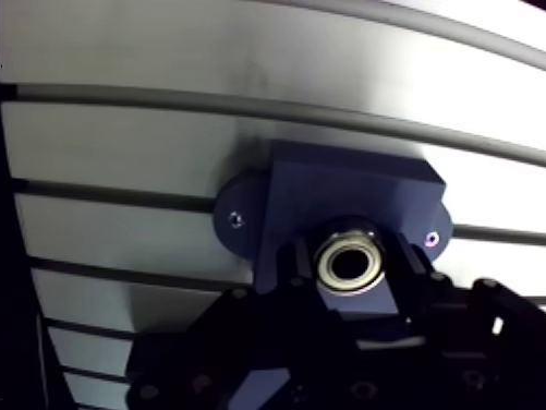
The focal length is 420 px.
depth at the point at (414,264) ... 14.6 cm.
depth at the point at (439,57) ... 16.5 cm.
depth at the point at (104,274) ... 22.1 cm.
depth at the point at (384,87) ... 17.2 cm.
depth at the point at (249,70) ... 16.6 cm.
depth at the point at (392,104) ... 17.5 cm.
